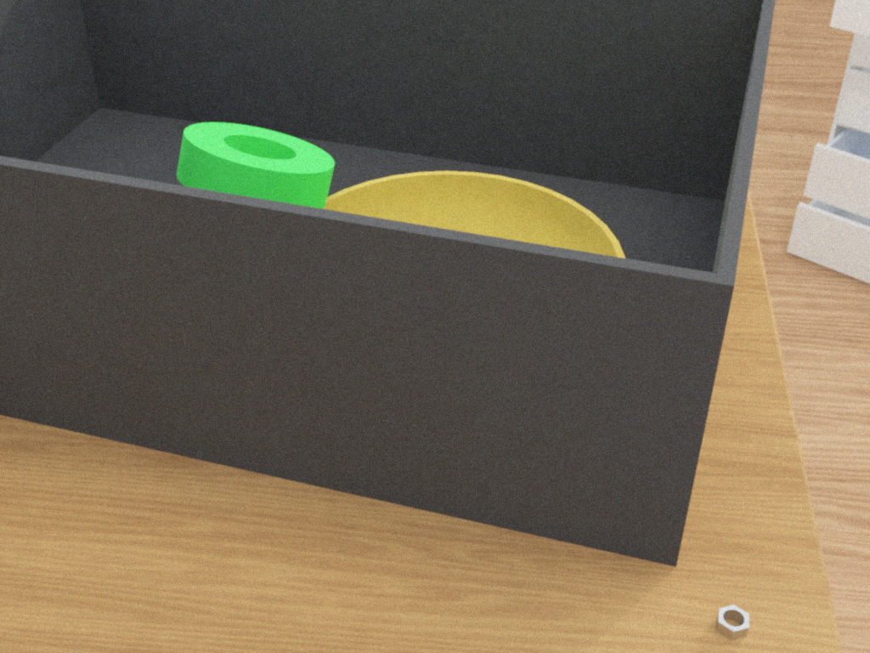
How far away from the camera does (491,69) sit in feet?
1.887

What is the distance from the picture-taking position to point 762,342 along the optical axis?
0.488 m

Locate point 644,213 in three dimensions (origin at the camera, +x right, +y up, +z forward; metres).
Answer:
(0.108, 0.058, 0.569)

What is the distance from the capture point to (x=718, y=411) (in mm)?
452

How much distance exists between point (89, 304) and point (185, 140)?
0.100 m

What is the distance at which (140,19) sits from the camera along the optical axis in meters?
0.619

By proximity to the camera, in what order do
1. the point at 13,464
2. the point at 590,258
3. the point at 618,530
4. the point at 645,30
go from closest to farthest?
the point at 590,258 → the point at 618,530 → the point at 13,464 → the point at 645,30

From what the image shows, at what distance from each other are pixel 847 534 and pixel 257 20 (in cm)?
129.8

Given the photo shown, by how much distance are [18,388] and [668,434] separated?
0.829ft

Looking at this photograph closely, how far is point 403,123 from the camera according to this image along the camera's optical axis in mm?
609

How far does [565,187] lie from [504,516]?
245mm

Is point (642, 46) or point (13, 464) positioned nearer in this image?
point (13, 464)

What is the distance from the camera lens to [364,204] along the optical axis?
1.672 ft

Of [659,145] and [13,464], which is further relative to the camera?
[659,145]

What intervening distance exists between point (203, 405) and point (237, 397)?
1.7 centimetres

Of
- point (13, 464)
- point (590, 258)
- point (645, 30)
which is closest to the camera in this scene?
point (590, 258)

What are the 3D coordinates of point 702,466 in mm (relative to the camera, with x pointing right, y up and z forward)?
(103, -54, 426)

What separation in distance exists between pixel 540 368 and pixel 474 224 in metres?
0.180

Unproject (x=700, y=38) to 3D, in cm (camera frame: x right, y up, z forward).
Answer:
(12.9, 13.9, 53.4)

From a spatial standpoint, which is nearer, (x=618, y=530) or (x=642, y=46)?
(x=618, y=530)

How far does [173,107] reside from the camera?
0.648m

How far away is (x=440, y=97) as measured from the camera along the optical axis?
1.946ft

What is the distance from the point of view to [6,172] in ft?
1.210
